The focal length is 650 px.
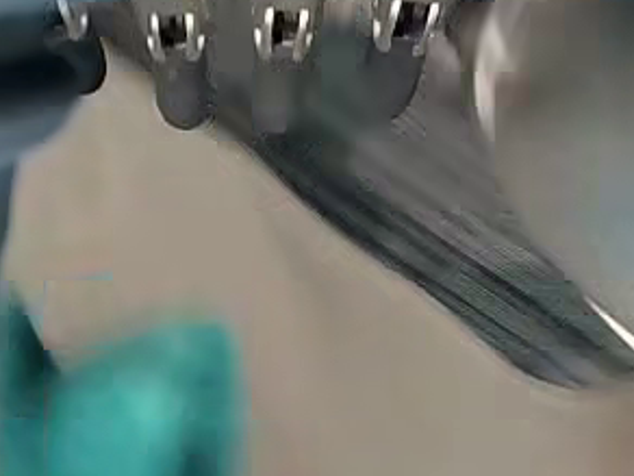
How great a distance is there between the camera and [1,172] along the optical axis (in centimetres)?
6.0

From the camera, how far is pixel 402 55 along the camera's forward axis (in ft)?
0.46

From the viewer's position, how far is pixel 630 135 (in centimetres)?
12.0

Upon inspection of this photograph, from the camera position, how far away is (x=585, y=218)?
0.13m

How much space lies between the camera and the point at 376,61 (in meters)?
0.14

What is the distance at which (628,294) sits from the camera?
13.2 centimetres
